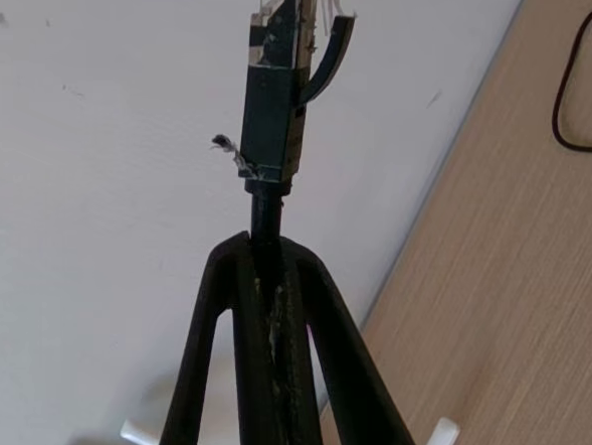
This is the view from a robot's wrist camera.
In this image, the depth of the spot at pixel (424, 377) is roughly 453 mm.
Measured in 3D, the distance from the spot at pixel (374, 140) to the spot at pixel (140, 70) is 179 mm.
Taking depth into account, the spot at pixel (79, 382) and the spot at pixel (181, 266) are 103 mm apart.
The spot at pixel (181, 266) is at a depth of 438 mm.
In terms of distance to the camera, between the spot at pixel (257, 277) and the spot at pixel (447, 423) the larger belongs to the spot at pixel (447, 423).
